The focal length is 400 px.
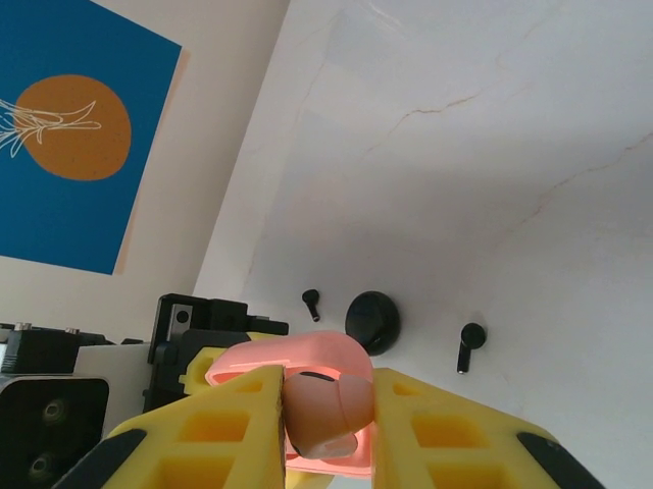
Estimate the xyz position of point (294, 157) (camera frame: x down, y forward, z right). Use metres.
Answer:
(-0.109, 0.510, -0.037)

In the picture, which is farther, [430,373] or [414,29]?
[414,29]

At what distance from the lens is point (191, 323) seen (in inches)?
7.93

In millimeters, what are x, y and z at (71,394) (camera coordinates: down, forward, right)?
(58, 150, -95)

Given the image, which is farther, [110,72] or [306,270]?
[110,72]

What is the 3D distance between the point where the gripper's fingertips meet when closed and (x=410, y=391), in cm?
2.2

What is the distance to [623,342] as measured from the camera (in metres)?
0.183

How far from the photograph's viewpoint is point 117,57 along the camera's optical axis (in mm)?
628

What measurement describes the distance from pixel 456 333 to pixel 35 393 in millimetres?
221

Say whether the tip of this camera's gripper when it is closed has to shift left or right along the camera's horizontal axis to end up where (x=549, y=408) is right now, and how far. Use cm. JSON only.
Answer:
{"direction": "right", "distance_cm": 11.4}

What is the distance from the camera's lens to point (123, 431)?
0.063 m

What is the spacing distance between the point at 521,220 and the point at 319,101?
1.055ft

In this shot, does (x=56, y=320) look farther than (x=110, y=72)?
Yes

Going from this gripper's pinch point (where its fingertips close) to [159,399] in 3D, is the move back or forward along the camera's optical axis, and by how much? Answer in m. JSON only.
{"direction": "forward", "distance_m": 0.083}

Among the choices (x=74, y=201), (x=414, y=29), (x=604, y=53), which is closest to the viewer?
(x=604, y=53)

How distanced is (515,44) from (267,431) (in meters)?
0.302

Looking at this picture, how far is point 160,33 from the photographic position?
0.649m

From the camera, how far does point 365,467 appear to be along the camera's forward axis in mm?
106

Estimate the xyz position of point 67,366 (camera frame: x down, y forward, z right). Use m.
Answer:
(0.049, 0.157, -0.101)

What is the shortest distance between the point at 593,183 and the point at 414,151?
0.145 metres

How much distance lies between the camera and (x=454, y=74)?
1.026 ft

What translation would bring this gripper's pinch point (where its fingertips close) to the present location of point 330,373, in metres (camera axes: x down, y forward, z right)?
(-0.003, 0.001, 0.000)

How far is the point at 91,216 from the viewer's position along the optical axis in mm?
662

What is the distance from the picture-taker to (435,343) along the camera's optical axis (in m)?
0.268

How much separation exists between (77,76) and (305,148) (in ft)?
1.314

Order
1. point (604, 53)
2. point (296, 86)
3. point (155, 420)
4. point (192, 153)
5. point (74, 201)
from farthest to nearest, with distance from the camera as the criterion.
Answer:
point (192, 153)
point (74, 201)
point (296, 86)
point (604, 53)
point (155, 420)

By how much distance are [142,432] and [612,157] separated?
241mm
